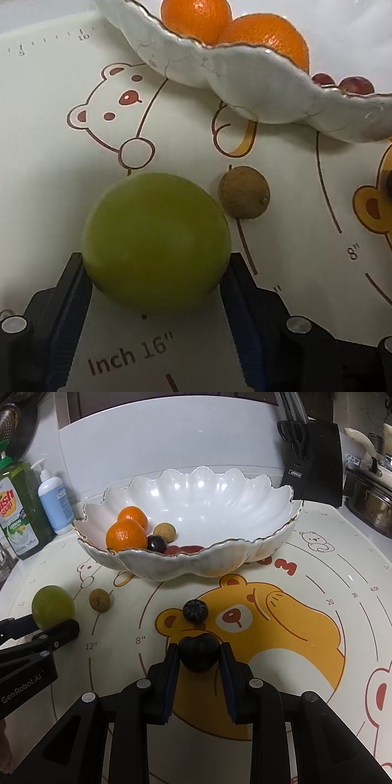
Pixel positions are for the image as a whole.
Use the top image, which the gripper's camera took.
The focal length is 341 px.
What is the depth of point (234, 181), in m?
0.139
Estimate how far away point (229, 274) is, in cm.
10.0
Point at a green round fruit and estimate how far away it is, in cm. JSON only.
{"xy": [156, 240], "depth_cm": 9.0}
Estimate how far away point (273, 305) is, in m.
0.083
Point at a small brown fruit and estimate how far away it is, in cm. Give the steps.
Location: (244, 192)
Opposite edges: (244, 165), (244, 220)
Apparent span = 220 - 165 = 55 px
Actual span ≈ 2.3 cm
Distance from the camera = focal length * actual span / apparent span = 341 * 2.3 / 55 = 14.3 cm
